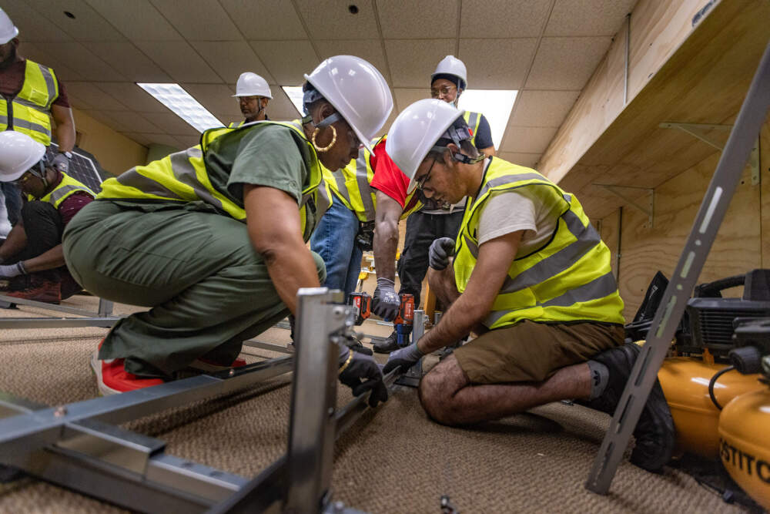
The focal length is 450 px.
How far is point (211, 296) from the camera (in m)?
0.96
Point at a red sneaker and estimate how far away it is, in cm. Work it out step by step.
Location: (117, 376)
Endpoints: (91, 367), (162, 383)
Size in the image = sqrt((162 - 91)**2 + (383 - 367)**2) = 73 px
Actual size ~ 15.3 cm
Depth = focal length * actual size / size in the image = 450 * 15.3 / 73 = 94.3 cm
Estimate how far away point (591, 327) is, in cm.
111.7
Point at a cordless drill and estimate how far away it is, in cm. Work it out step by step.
Location: (404, 320)
Endpoints: (400, 347), (407, 294)
Size in the image = sqrt((407 - 400)**2 + (347 - 294)**2) = 53 px
Actual size ~ 22.7 cm
Depth = focal length * actual size / size in the image = 450 * 22.7 / 53 = 192.7 cm
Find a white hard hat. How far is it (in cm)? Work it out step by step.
Location: (354, 93)
Endpoints: (326, 59), (381, 127)
Size in the image = sqrt((381 - 326)**2 + (127 - 59)**2) = 87 px
Actual size ~ 22.9 cm
Depth = focal length * actual size / size in the image = 450 * 22.9 / 87 = 118.4 cm
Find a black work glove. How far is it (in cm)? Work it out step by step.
Location: (362, 374)
Endpoints: (340, 344), (382, 401)
Size in the image = sqrt((382 - 340)**2 + (401 - 344)**2) = 71 px
Actual size ~ 15.8 cm
Depth = focal length * actual size / size in the image = 450 * 15.8 / 71 = 100.1 cm
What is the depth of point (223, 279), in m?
0.95
